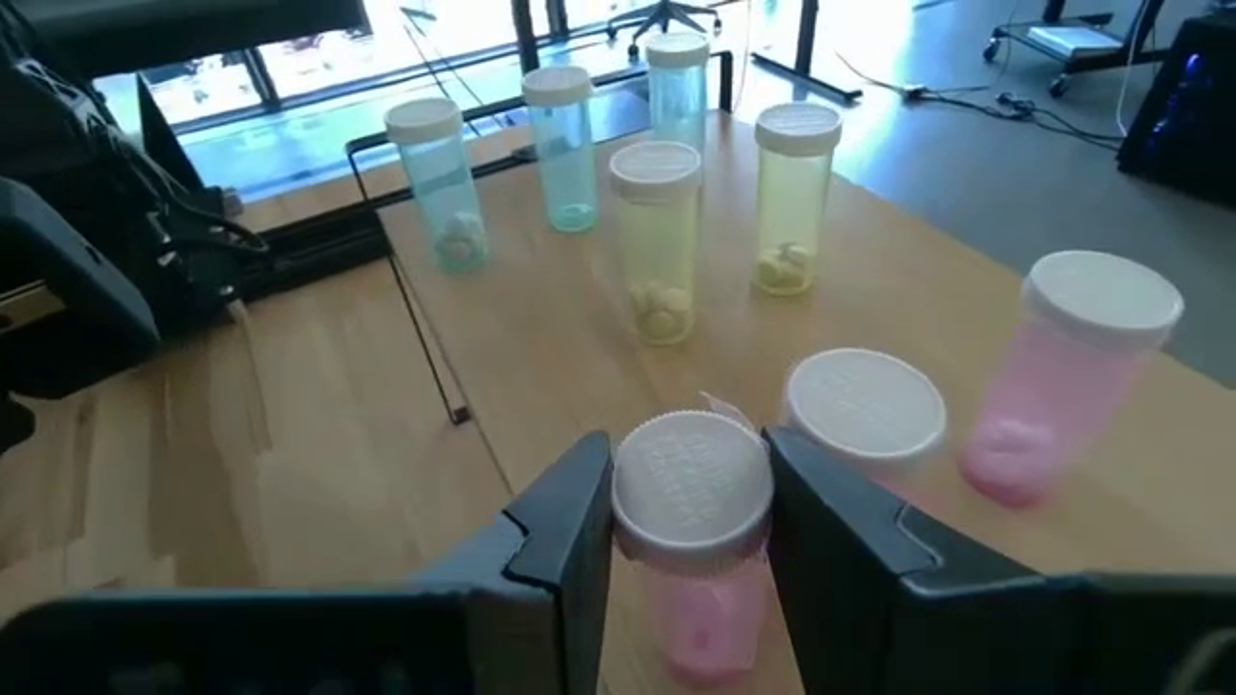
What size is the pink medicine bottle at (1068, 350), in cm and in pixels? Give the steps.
Actual size ~ 6.7 cm
Edge pixels: (977, 487), (1127, 262)
Apparent size = sqrt((1127 - 977)**2 + (487 - 262)**2) = 270 px
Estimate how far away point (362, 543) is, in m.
0.330
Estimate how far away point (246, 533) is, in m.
0.337
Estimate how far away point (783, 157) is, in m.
0.194
